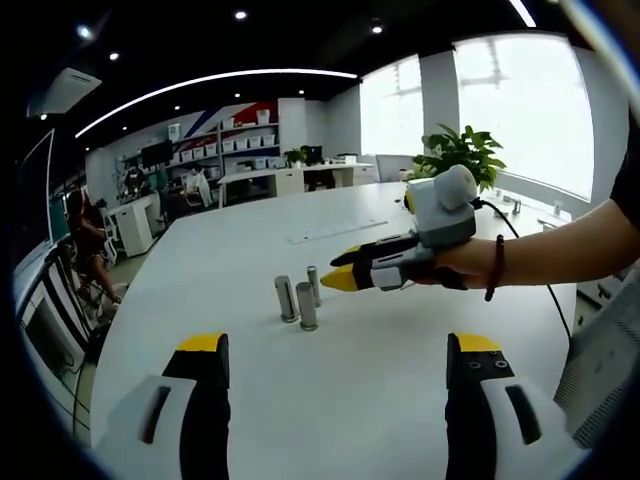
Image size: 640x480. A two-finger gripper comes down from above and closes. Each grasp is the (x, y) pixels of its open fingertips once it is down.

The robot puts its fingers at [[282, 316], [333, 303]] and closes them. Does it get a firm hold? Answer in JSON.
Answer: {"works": true}

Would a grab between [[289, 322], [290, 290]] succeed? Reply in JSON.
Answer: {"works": false, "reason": "blocked"}

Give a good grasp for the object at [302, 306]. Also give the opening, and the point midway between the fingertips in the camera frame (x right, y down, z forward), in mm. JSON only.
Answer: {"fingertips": [[289, 305], [325, 308]], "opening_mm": 46, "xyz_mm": [-31, 78, 250]}

